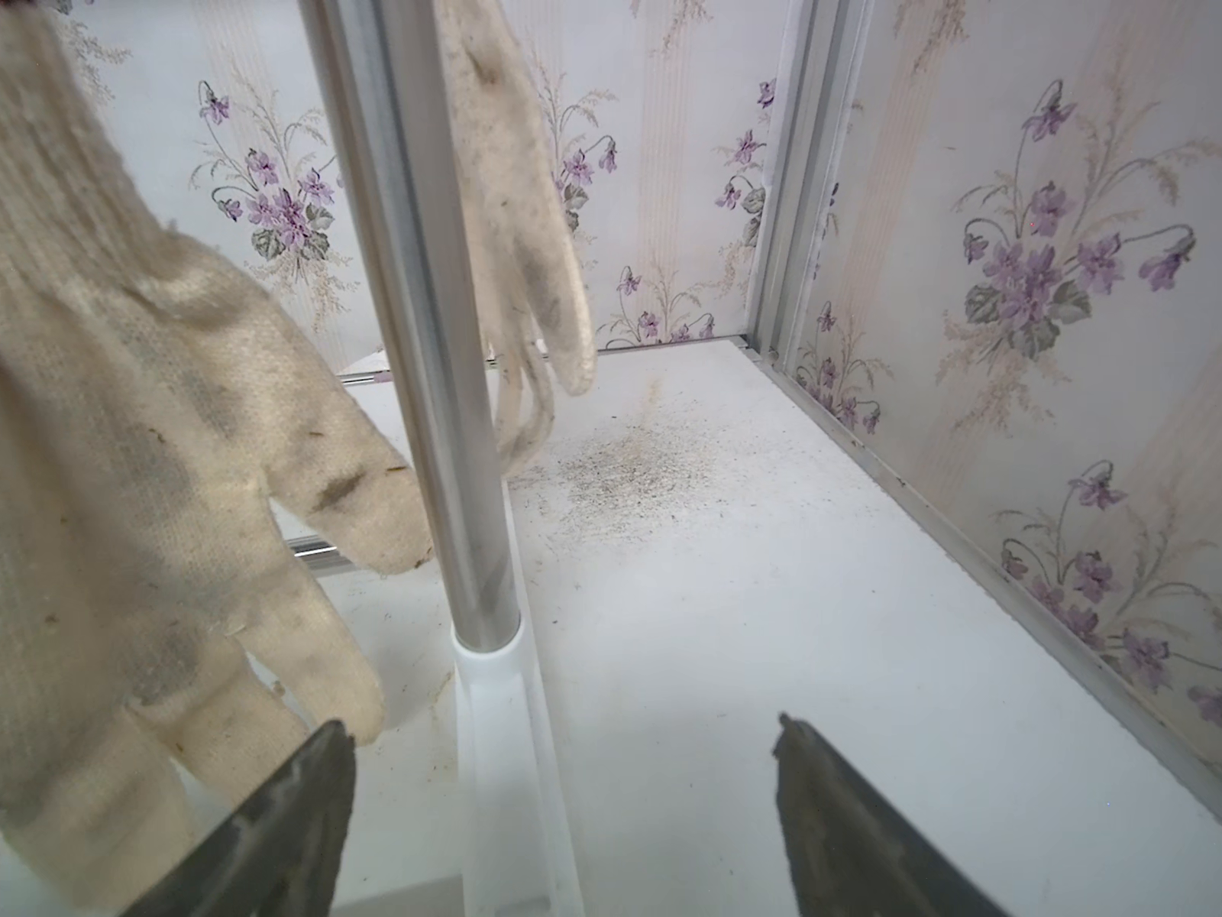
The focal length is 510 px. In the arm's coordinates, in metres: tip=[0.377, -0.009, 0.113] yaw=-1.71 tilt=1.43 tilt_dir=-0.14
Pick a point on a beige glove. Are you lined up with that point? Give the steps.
Beige glove: at (77, 444)
Going straight down, the gripper lands: below the picture
Error right in the picture ≈ -0.101 m
Error up in the picture ≈ 0.041 m
Picture right, in the arm's axes = (cos(yaw), sin(yaw)) = (cos(-1.71), sin(-1.71)) = (-0.139, -0.990)
Picture up, in the arm's axes = (-sin(yaw), cos(yaw)) = (0.990, -0.139)
Move = error right · picture right + error up · picture up = -0.101 · (-0.139, -0.990) + 0.041 · (0.990, -0.139) = (0.055, 0.094) m
Goal = tip + move = (0.377, -0.009) + (0.055, 0.094) = (0.432, 0.085) m
Length of the move = √(0.055² + 0.094²) = 0.109 m
Lined up (within 0.02 m)? 0.109 ≥ 0.02, so no
